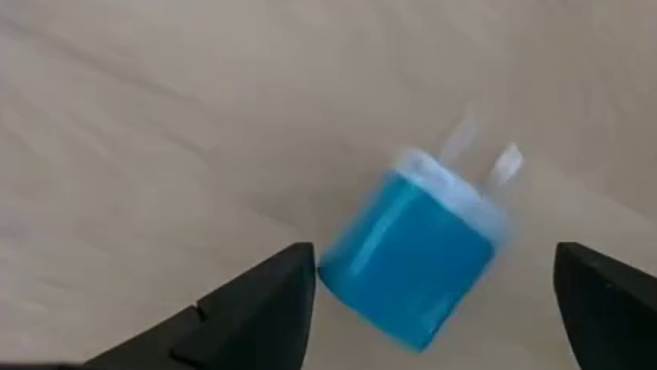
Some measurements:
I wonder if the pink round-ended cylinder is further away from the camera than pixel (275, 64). I don't see a pink round-ended cylinder.
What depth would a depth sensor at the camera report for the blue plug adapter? The blue plug adapter has a depth from the camera of 108 millimetres.
